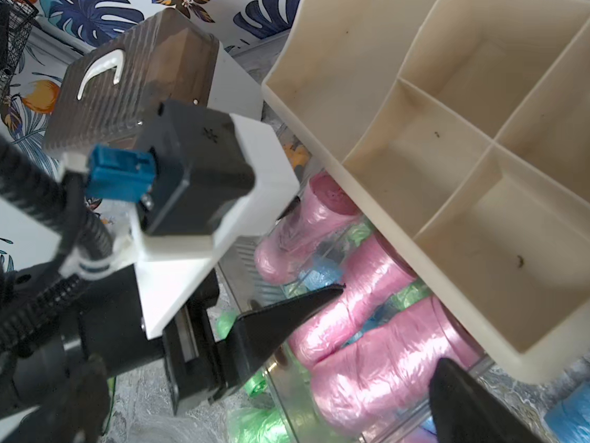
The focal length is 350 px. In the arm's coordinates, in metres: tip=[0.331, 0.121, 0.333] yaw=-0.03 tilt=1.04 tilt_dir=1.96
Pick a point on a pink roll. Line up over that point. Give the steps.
Pink roll: at (377, 272)
Where the gripper would land: (409, 372)
Offset right in the image: about -0.013 m
Offset up in the image: about 0.052 m
Image right, in the arm's axes = (cos(yaw), sin(yaw)) = (cos(-0.03), sin(-0.03)) = (1.000, -0.030)
Image up, in the arm's axes = (-sin(yaw), cos(yaw)) = (0.030, 1.000)
Move = offset right * image right + offset up * image up = -0.013 * (1.000, -0.030) + 0.052 * (0.030, 1.000) = (-0.011, 0.052) m
Target = tip + move = (0.331, 0.121) + (-0.011, 0.052) = (0.320, 0.173) m
Distance to move = sqrt((-0.011)^2 + 0.052^2) = 0.053 m
Lined up before the move (within 0.02 m)? 0.053 >= 0.02, so no
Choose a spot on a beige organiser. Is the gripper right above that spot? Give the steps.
Beige organiser: at (572, 169)
Where the gripper would land: (409, 372)
Offset right in the image: about 0.089 m
Offset up in the image: about 0.073 m
Image right, in the arm's axes = (cos(yaw), sin(yaw)) = (cos(-0.03), sin(-0.03)) = (1.000, -0.030)
Image up, in the arm's axes = (-sin(yaw), cos(yaw)) = (0.030, 1.000)
Move = offset right * image right + offset up * image up = 0.089 * (1.000, -0.030) + 0.073 * (0.030, 1.000) = (0.091, 0.070) m
Target = tip + move = (0.331, 0.121) + (0.091, 0.070) = (0.422, 0.191) m
Distance to move = sqrt(0.091^2 + 0.070^2) = 0.115 m
Lined up (within 0.02 m)? 0.115 >= 0.02, so no
